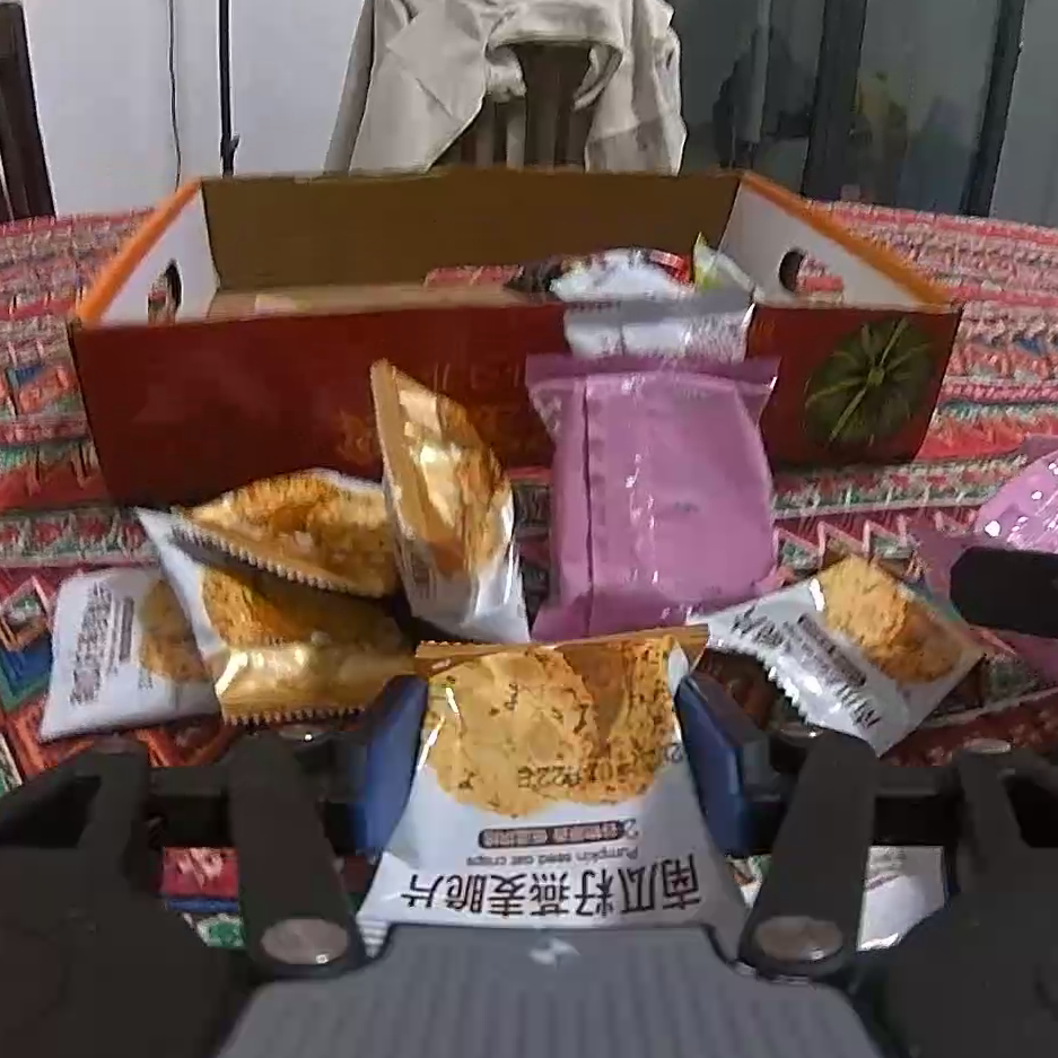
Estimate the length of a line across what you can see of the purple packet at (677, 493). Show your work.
Real size ≈ 6.5 cm
Opposite edges: (551, 497), (774, 491)
Size in the image = √((774 − 551)² + (497 − 491)²) = 223 px
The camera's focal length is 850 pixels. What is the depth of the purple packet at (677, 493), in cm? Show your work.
Depth = focal length × real size ÷ size in the image = 850 × 6.5 ÷ 223 = 24.8 cm
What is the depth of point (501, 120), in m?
1.257
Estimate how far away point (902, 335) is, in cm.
29.8
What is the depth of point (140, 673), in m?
0.195
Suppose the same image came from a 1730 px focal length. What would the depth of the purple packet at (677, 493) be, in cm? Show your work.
Depth = focal length × real size ÷ size in the image = 1730 × 6.5 ÷ 223 = 50.4 cm
